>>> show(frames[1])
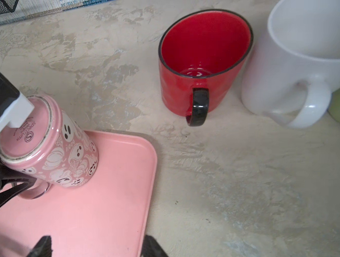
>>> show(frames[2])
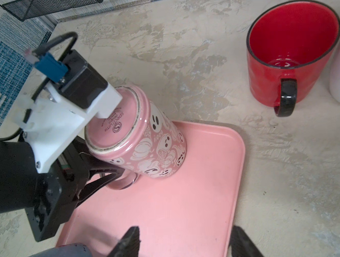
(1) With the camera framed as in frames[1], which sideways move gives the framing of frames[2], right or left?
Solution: left
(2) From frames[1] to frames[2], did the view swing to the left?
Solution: yes
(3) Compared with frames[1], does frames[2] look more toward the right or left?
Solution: left
